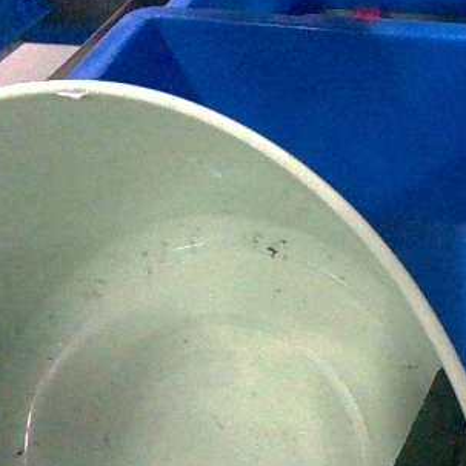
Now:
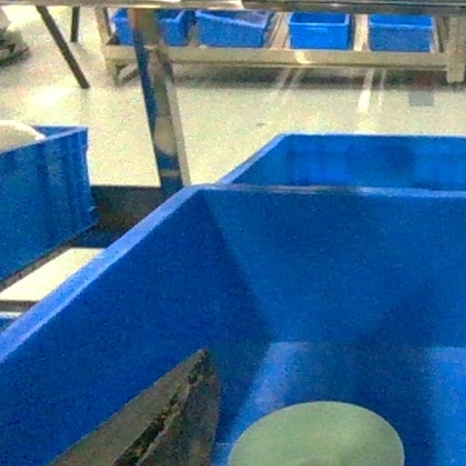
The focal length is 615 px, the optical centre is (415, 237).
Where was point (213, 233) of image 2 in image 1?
[177, 79]
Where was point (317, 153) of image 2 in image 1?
out of view
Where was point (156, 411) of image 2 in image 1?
on the gripper
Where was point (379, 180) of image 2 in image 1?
out of view
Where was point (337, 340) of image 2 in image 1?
hidden
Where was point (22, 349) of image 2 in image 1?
out of view
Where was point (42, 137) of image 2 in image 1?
out of view
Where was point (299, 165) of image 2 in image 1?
out of view
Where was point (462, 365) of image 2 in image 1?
out of view
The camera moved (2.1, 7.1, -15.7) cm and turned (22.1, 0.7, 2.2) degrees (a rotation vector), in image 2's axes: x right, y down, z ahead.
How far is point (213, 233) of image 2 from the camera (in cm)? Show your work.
Match in image 1: (177, 79)
Lens distortion: small
Corrected for the turn = (177, 79) rotated by (-22.1, -0.7, -2.2) degrees = (172, 329)
Disparity in y = 329 − 233 = 96 px
Pixels from centre = 329 − 237 = 92 px
Depth = (focal length × move down − pixels from centre × move ahead) / disparity = (615 × 7.1 − 92 × (-15.7)) / 96 = (4366.5 − (-1444.4)) / 96 = 5810.9 / 96 = 60.5 cm
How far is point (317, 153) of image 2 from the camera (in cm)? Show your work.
Match in image 1: out of view, so can't triangulate
Depth by eye ≈ 103.1 cm
